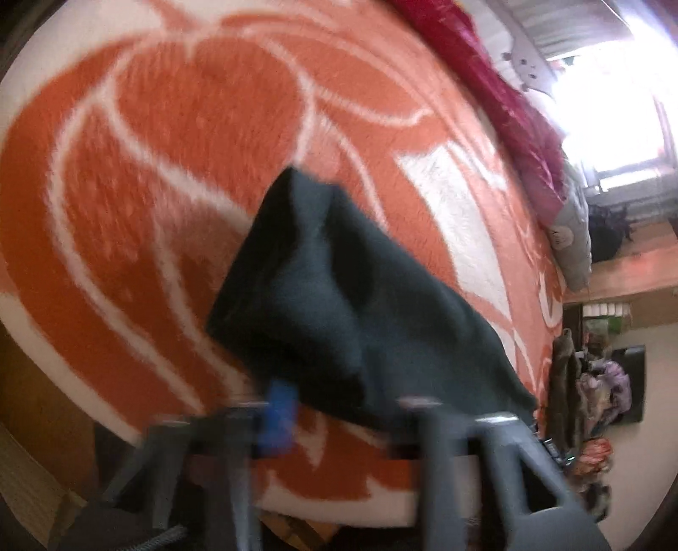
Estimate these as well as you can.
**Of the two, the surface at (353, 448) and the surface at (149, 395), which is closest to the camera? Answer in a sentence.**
Depth-wise, of the surface at (353, 448) and the surface at (149, 395), the nearer is the surface at (149, 395).

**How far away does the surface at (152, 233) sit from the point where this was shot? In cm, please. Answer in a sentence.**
Measured from the camera, the surface at (152, 233) is 12.2 cm away.

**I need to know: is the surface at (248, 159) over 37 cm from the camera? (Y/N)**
N

